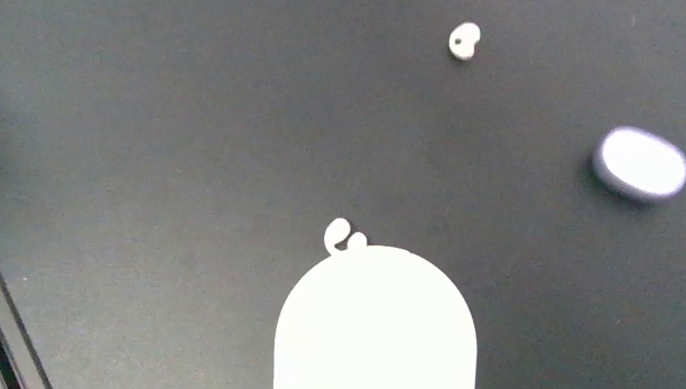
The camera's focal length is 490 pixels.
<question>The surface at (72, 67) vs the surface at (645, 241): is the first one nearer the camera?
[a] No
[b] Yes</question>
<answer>[a]</answer>
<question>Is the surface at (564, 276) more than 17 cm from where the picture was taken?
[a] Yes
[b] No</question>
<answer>[a]</answer>
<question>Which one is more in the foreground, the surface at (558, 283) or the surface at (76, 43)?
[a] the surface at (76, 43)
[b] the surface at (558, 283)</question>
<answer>[b]</answer>
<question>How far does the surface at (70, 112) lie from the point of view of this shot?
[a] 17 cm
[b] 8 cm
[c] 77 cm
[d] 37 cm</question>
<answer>[d]</answer>
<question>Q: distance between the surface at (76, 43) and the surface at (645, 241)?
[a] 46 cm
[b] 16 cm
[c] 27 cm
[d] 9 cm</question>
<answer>[a]</answer>
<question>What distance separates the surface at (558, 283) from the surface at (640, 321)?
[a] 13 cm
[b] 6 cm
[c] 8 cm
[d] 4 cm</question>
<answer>[b]</answer>
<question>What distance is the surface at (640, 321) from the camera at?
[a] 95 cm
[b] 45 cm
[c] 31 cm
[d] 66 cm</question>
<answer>[c]</answer>
